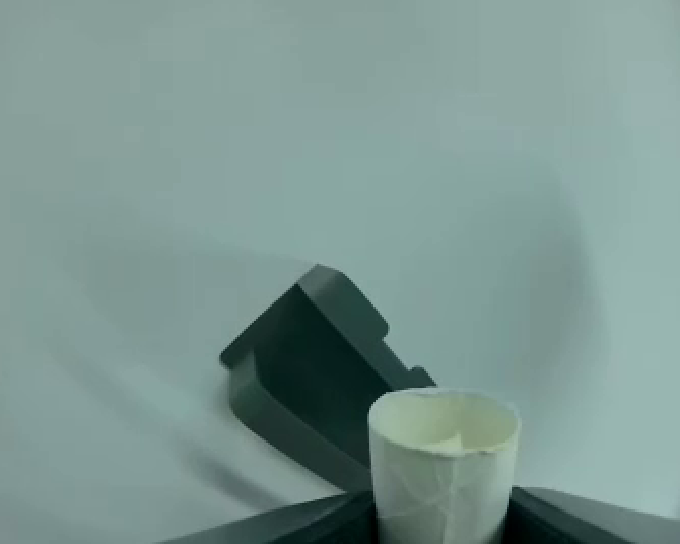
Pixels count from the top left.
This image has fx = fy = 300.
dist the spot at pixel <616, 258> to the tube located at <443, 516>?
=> Measured in 3D, the distance from the spot at pixel <616, 258> to the tube located at <443, 516> is 44.4 centimetres.
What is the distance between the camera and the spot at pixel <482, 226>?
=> The spot at pixel <482, 226> is at a depth of 25.9 centimetres.
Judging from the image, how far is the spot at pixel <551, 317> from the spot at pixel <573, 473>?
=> distance from the spot at pixel <551, 317> to the spot at pixel <573, 473> is roughly 33.3 centimetres
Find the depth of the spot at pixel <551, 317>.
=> From the lens, the spot at pixel <551, 317> is about 29.2 centimetres away.
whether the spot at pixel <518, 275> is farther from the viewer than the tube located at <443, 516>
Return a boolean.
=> True
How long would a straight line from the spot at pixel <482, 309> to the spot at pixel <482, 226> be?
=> Straight-line distance, the spot at pixel <482, 309> to the spot at pixel <482, 226>: 7.9 centimetres.
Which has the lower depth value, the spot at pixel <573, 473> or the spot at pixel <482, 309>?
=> Between the spot at pixel <573, 473> and the spot at pixel <482, 309>, the one more in the foreground is the spot at pixel <482, 309>.
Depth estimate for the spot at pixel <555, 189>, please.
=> Relative to the camera, the spot at pixel <555, 189> sits at a depth of 27.6 centimetres.
